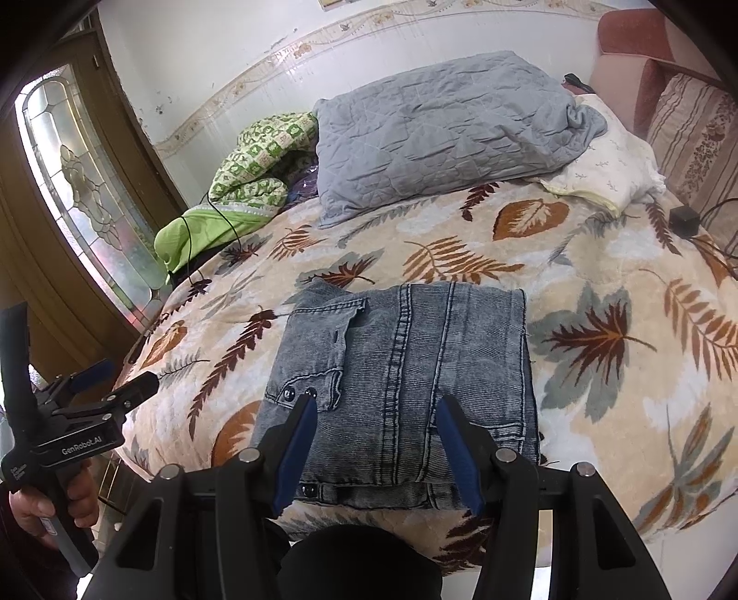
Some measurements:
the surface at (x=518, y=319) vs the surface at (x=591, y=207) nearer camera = the surface at (x=518, y=319)
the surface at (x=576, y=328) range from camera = 8.8 in
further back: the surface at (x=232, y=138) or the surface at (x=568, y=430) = the surface at (x=232, y=138)
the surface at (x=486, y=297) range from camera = 9.2 in
